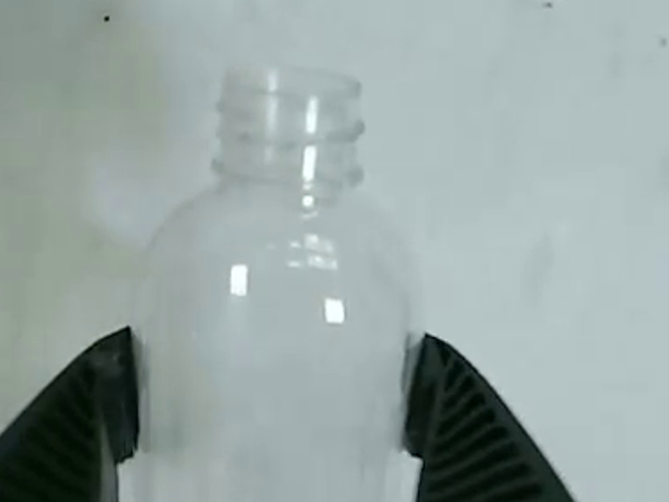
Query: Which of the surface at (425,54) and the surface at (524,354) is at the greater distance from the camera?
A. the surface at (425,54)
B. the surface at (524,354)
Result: B. the surface at (524,354)
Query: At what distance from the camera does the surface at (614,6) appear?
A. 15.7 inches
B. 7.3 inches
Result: B. 7.3 inches
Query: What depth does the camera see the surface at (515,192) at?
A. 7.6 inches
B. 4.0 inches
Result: A. 7.6 inches
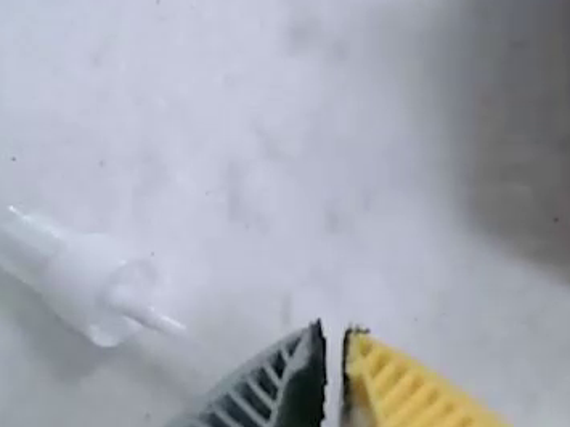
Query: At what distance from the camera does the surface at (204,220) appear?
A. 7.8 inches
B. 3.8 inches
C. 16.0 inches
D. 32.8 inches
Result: A. 7.8 inches
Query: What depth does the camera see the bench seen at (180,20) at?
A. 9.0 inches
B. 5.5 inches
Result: A. 9.0 inches
